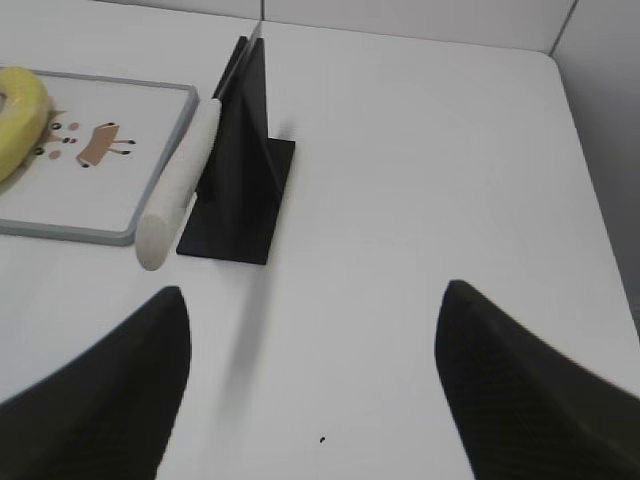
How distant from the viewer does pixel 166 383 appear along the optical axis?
104 millimetres

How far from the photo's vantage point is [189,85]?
0.562m

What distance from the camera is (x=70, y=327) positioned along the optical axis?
37.3 cm

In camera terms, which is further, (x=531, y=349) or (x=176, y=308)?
(x=176, y=308)

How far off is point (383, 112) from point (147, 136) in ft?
0.836

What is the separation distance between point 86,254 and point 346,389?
243mm

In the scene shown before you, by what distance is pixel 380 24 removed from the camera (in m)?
0.649

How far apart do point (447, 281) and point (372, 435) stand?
14.3cm

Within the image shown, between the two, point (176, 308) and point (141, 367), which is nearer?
point (141, 367)

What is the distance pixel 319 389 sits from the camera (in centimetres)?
35.2

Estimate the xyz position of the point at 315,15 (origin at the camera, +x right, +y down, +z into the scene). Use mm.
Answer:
(-9, -273, 652)

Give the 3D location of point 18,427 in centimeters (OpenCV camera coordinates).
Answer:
(-4.1, 2.8, 6.7)

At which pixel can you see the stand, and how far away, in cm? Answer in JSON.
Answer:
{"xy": [245, 170], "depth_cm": 41.6}

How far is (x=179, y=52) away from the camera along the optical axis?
0.609 metres

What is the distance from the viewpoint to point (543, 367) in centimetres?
8.2

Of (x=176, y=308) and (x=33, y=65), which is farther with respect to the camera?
(x=33, y=65)

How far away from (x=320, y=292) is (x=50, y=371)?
20.4cm

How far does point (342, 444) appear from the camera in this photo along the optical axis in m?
0.330
